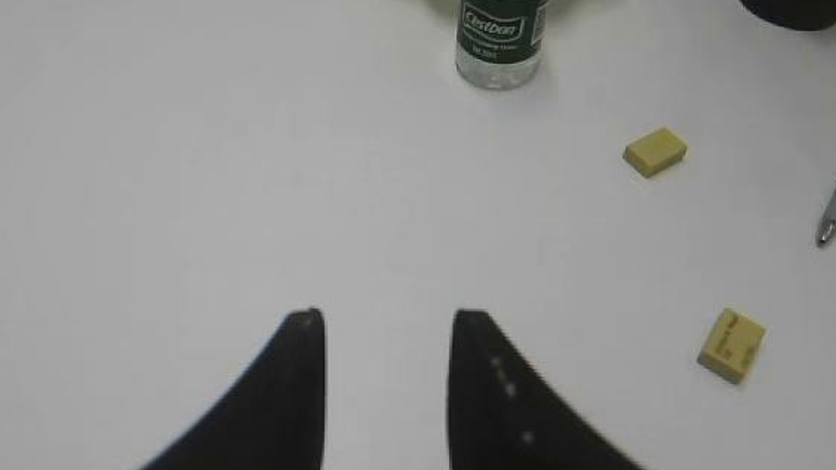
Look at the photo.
[INFO] fingertip distance (the yellow eraser near (730, 350)): 12.1 inches
